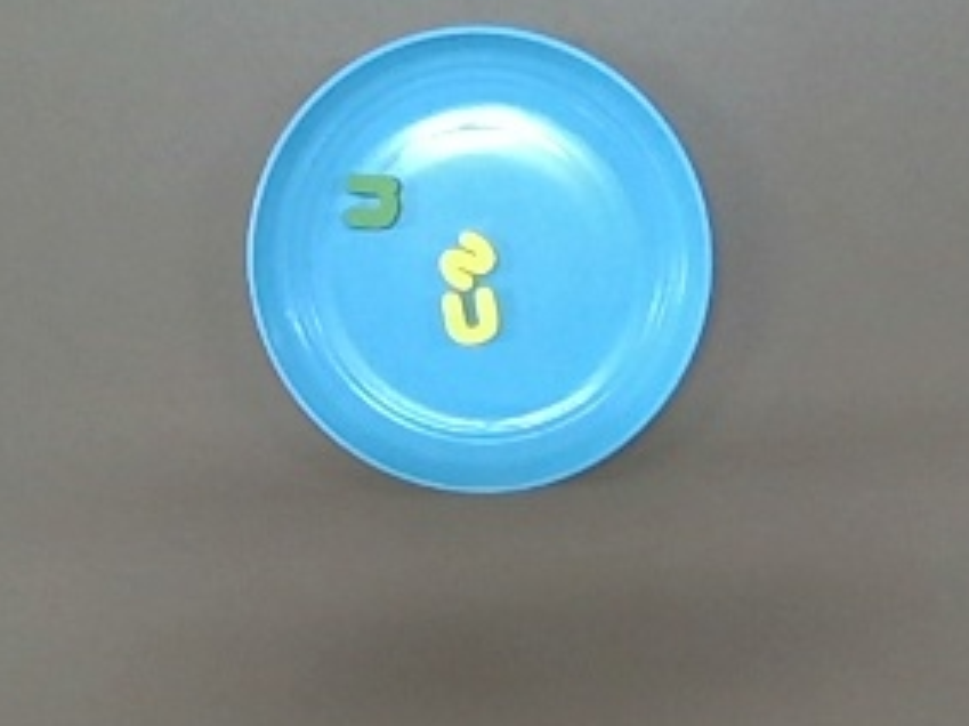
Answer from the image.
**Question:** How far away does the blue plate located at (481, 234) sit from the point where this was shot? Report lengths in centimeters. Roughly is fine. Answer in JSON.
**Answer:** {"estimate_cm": 58}

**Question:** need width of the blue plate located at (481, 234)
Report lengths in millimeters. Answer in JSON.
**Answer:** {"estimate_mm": 197}

